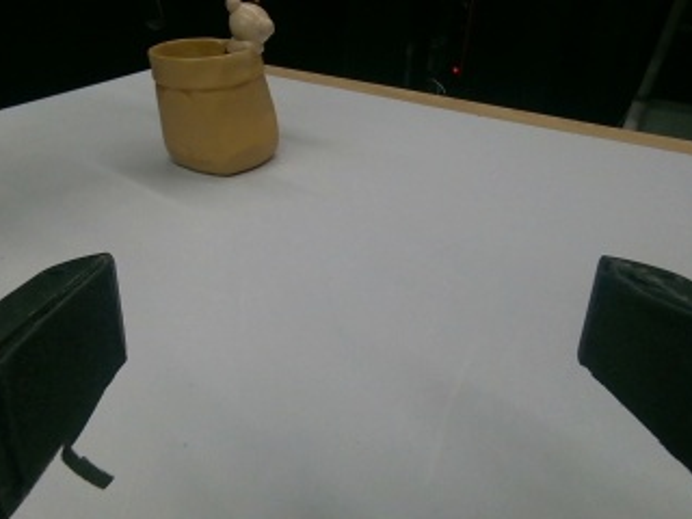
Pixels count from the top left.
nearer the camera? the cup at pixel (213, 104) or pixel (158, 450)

It's pixel (158, 450).

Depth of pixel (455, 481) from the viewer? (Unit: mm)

Close to 147 millimetres.

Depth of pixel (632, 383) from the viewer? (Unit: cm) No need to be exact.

8 centimetres or so.

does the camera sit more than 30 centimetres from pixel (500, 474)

no

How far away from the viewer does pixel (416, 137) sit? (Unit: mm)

Close to 383 millimetres.

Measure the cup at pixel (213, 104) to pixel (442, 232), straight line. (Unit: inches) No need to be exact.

The distance is about 7 inches.

